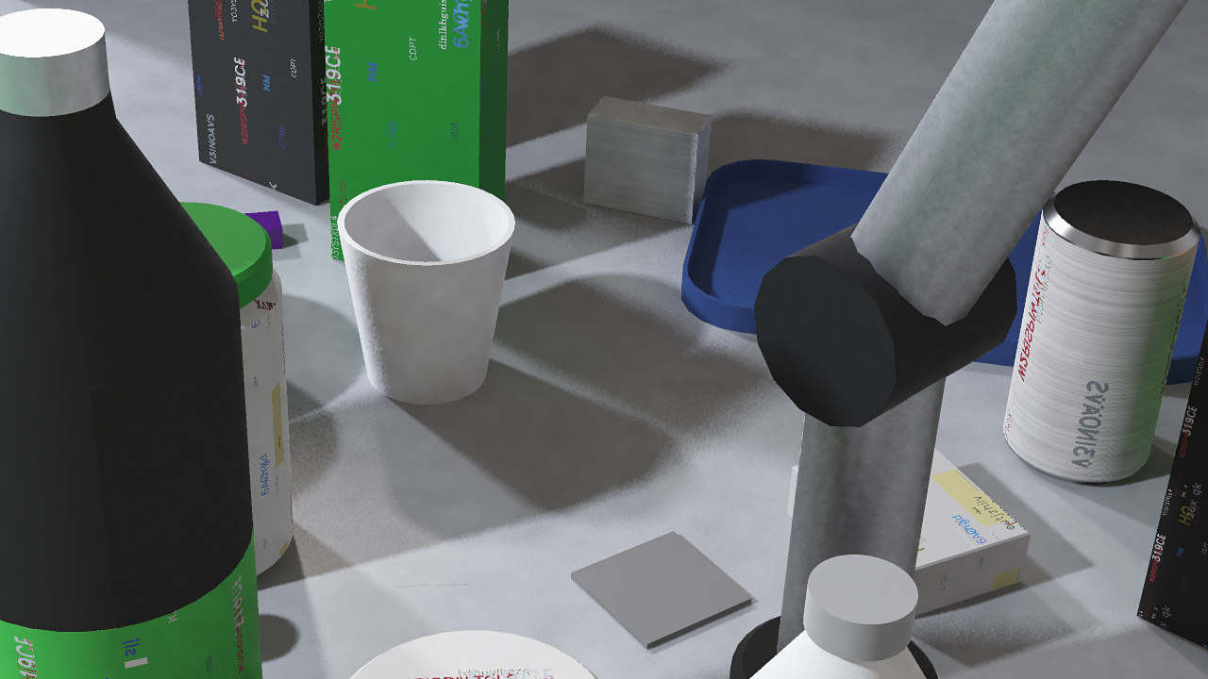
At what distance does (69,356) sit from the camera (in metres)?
0.500

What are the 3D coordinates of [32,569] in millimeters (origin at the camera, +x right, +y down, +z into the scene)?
(-152, 61, 529)

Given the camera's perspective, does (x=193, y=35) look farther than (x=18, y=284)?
Yes

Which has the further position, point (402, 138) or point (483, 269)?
point (402, 138)

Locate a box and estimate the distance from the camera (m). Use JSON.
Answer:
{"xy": [646, 159], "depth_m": 1.064}

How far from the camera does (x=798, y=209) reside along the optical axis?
42.89 inches

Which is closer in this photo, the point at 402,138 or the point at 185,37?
the point at 402,138

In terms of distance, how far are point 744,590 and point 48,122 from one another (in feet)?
1.334

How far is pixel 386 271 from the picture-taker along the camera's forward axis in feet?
2.857

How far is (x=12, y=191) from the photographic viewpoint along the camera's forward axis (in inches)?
19.55

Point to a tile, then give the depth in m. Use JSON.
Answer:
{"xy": [661, 589], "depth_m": 0.807}

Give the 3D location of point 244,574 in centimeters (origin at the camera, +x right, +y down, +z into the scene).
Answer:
(-10.3, 6.8, 57.4)

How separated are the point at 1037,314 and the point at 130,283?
0.470 m

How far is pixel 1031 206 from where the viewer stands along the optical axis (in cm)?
57.9

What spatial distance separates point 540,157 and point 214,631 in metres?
0.604

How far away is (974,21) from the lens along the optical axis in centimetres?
133.5

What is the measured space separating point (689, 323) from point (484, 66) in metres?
0.162

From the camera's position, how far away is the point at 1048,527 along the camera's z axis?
85.9 cm

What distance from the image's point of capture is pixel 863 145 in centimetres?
116.7
